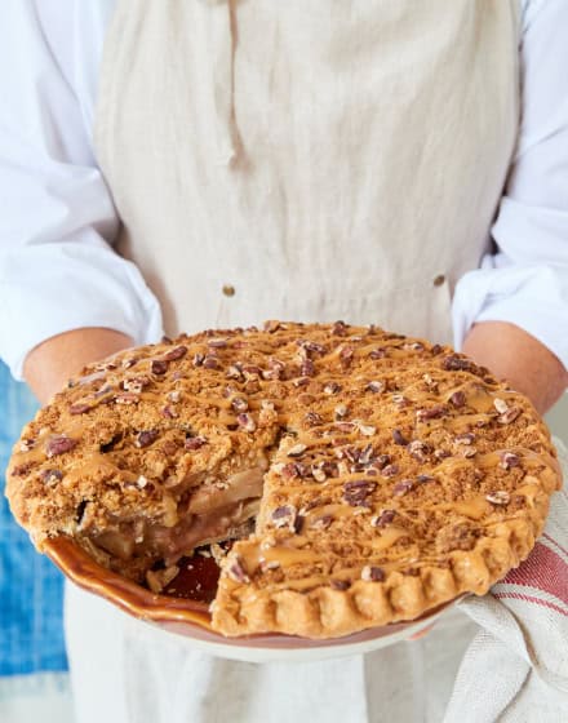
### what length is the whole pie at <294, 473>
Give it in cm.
About 26.0 cm, I think.

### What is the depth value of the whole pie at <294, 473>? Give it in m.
The depth is 0.653 m.

